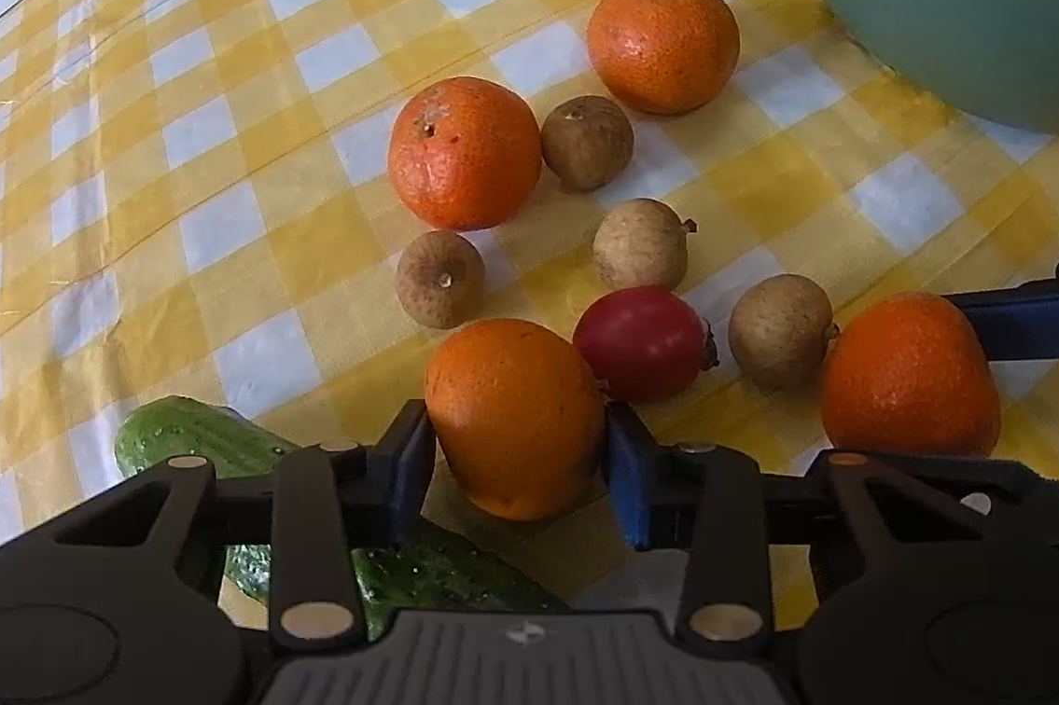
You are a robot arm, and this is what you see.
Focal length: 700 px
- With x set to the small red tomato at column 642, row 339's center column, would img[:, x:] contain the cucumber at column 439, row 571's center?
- no
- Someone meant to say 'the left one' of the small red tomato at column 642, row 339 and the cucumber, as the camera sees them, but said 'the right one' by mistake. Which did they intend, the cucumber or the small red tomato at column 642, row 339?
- the cucumber
